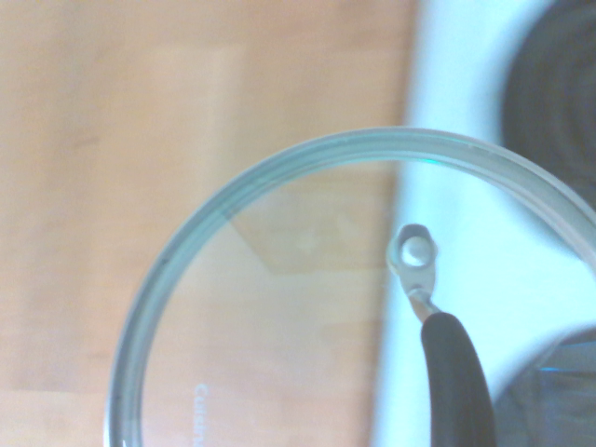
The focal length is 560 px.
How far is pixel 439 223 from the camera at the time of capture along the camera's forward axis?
1.100 ft

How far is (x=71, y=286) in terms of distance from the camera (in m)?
0.334

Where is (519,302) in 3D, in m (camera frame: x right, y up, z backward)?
(0.128, -0.049, -0.330)

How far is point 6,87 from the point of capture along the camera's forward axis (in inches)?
13.53

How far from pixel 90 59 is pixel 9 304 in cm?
15.3

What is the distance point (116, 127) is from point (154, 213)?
5.7cm

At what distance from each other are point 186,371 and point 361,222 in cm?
13.4

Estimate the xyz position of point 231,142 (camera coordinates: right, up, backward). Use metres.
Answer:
(-0.041, 0.045, -0.338)

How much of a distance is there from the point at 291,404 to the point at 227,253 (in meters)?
0.095

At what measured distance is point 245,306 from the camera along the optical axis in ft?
1.089

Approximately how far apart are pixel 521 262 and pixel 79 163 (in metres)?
0.267

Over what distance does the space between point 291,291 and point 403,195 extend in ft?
0.289

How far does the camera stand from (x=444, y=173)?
1.111 feet

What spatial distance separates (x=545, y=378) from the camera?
0.326 m

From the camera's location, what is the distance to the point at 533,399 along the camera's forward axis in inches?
12.79

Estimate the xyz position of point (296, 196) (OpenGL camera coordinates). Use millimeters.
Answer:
(-2, 13, -337)

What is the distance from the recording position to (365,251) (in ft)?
1.096

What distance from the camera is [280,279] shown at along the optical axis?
0.333 m
